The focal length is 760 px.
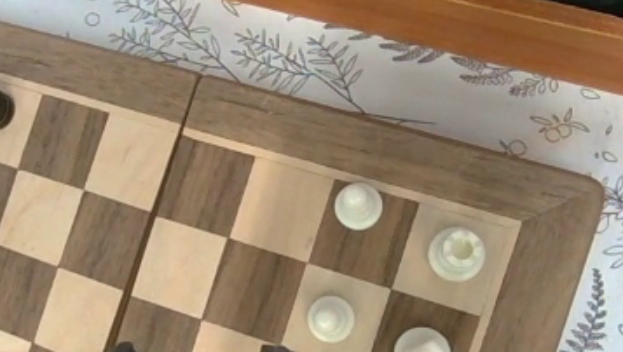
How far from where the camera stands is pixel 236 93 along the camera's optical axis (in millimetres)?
276

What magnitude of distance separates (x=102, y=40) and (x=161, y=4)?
0.029 m

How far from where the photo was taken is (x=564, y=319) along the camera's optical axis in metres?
0.251

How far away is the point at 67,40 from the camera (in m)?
0.289

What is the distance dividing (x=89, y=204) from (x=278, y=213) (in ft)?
0.234

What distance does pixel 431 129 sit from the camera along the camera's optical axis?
0.292 metres

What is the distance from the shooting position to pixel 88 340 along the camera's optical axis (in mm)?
266

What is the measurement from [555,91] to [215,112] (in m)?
0.122

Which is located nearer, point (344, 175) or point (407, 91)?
point (344, 175)

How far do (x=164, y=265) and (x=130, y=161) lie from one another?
0.136ft

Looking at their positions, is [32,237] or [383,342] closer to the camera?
[383,342]

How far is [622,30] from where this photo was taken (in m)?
0.242

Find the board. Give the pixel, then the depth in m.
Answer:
(58,321), 0.269 m

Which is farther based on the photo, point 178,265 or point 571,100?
point 571,100

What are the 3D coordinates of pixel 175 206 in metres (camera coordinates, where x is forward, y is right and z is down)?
(0.271, -0.050, 0.011)

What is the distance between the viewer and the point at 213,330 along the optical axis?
26.1 centimetres

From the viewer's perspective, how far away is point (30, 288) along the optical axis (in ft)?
0.893

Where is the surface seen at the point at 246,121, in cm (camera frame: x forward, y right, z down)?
(27.4, -2.4, -1.9)
